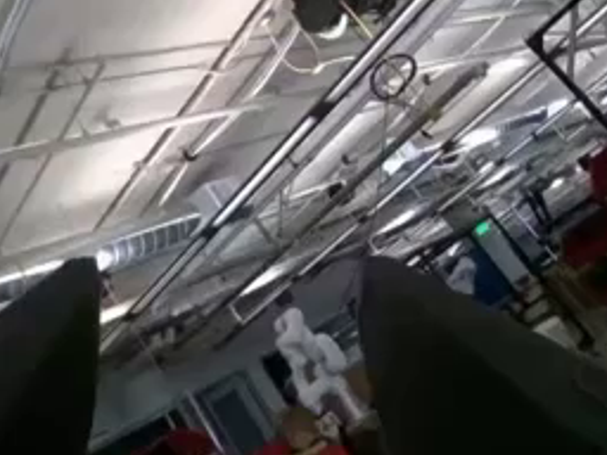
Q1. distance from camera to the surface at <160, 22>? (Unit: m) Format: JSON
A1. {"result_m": 3.08}

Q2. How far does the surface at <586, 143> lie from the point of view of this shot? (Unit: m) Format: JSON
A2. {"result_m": 5.56}

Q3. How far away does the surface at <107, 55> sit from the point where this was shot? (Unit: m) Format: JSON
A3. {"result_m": 3.07}

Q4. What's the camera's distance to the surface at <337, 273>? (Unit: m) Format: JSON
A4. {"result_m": 5.55}

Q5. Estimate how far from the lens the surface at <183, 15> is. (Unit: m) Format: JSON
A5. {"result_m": 3.13}

